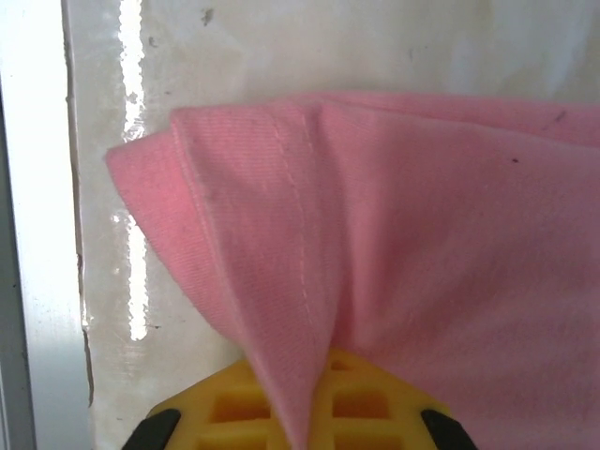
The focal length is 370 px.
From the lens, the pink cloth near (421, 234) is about 87 millimetres away.
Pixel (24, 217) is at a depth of 84 millimetres.
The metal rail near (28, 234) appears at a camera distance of 85 millimetres.
